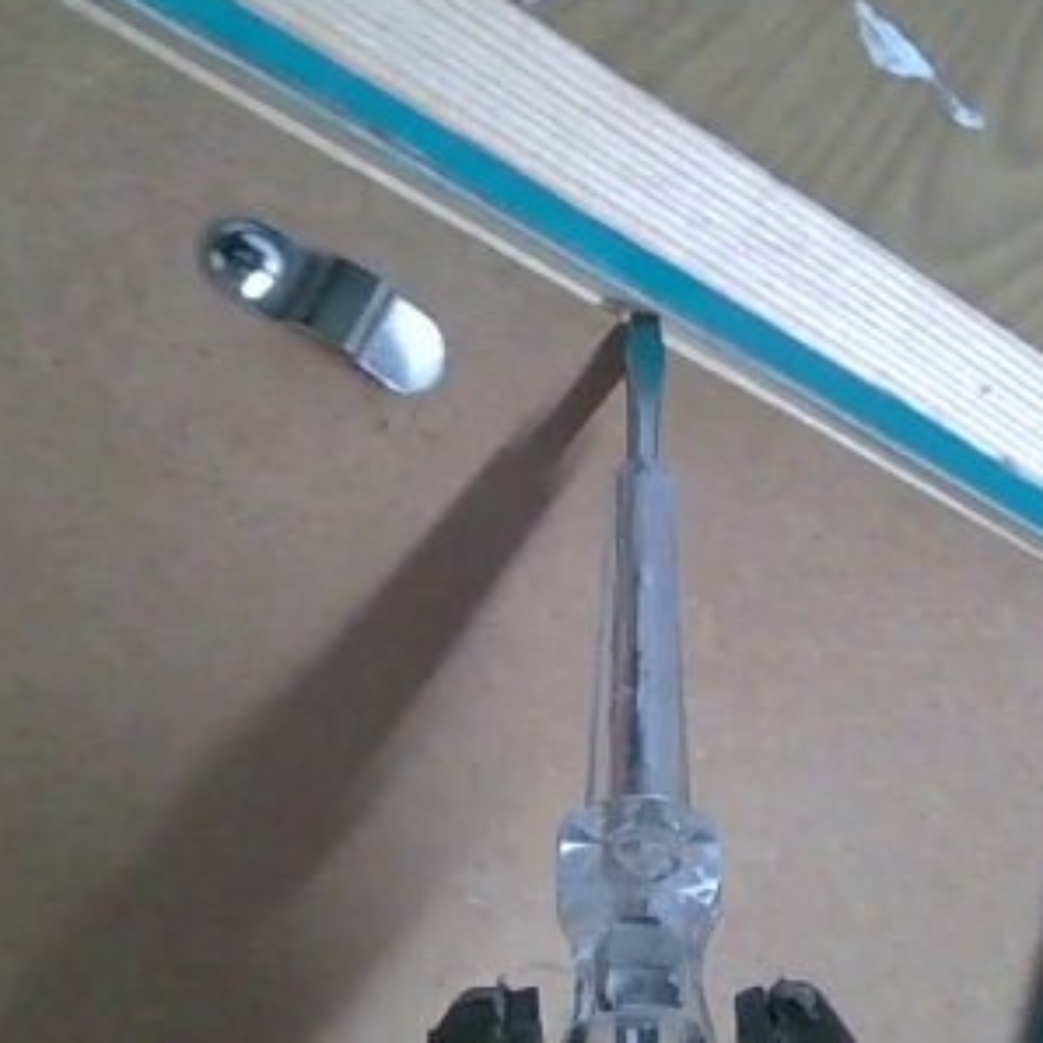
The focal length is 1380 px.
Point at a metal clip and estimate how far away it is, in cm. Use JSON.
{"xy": [278, 278], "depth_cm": 12.8}
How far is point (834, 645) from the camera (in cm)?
15.8
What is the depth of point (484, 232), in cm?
14.0
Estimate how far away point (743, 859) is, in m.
0.151
